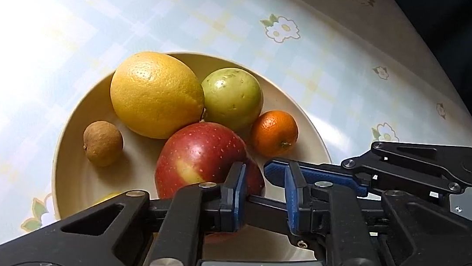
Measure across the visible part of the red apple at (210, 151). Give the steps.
Real span: about 4.9 cm
Edges: (156, 168), (243, 142)
Span in the image = sqrt((243 - 156)^2 + (168 - 142)^2) = 91 px
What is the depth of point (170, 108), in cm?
18.4
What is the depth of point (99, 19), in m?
0.255
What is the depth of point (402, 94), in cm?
38.8
